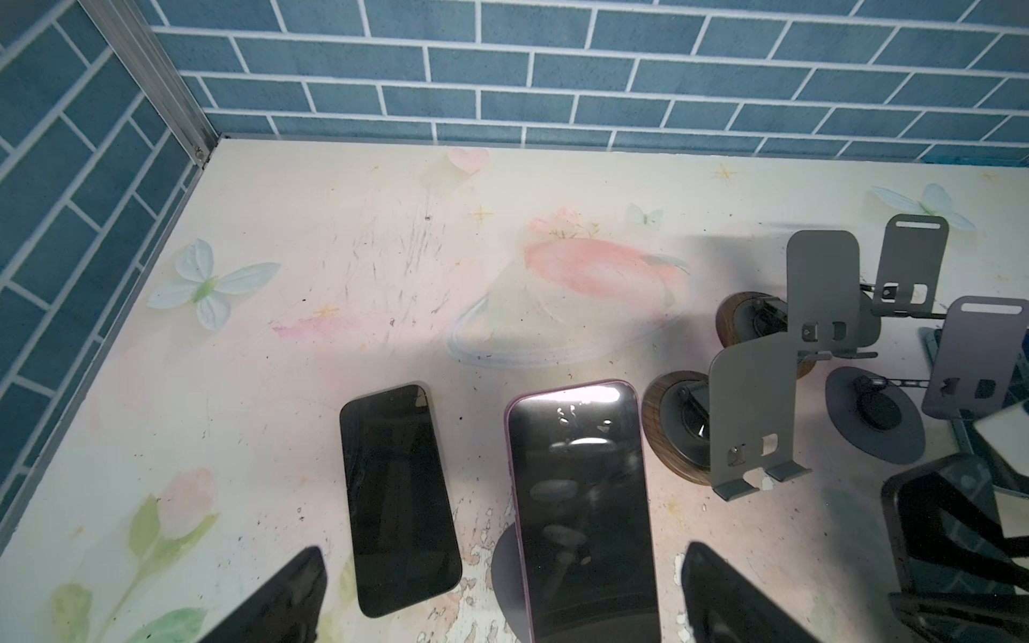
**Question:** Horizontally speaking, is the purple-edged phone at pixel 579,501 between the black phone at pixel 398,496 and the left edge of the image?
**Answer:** no

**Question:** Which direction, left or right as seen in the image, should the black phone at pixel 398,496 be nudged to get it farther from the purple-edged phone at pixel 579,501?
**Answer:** left

